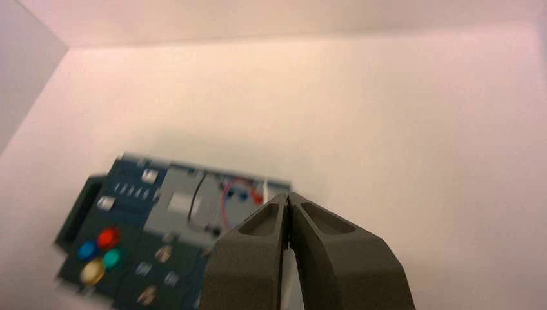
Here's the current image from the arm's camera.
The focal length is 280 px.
Tell me: the spot at (392,34) or the spot at (452,192), which is nearer the camera?
A) the spot at (392,34)
B) the spot at (452,192)
Answer: B) the spot at (452,192)
Say how far the spot at (418,231) is from the spot at (69,237).
A) 14.1 cm
B) 100.2 cm
C) 52.2 cm
D) 27.1 cm
Answer: C) 52.2 cm
The spot at (229,105) further away than the spot at (418,231)?
A) Yes
B) No
Answer: A) Yes
please estimate depth for the spot at (304,126)
A) 14.2 cm
B) 26.2 cm
C) 48.3 cm
D) 89.3 cm
Answer: C) 48.3 cm
Tell me which of the spot at (69,237) and the spot at (486,197) is more distant from the lens.
A) the spot at (486,197)
B) the spot at (69,237)
Answer: B) the spot at (69,237)
Now find how far the spot at (304,126) is from the spot at (486,197).
A) 47.2 cm
B) 16.4 cm
C) 9.7 cm
D) 27.9 cm
Answer: D) 27.9 cm
